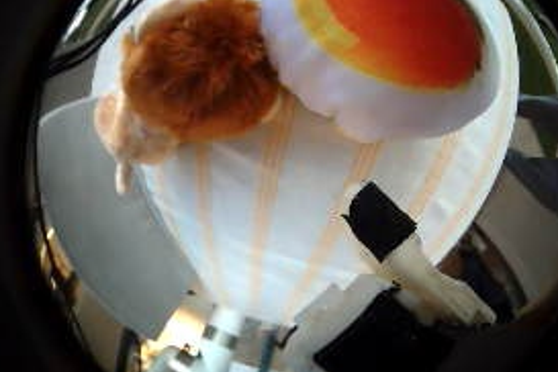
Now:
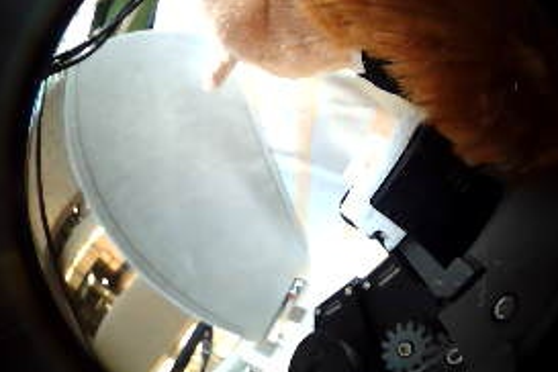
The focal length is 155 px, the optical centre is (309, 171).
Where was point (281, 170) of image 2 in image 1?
[158, 209]
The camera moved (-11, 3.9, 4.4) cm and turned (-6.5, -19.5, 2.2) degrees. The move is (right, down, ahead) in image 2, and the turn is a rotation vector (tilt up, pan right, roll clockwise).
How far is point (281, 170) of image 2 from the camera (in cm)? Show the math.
Match in image 1: (158, 209)
Lens distortion: too large to triangulate
Estimated depth ≈ 17.8 cm
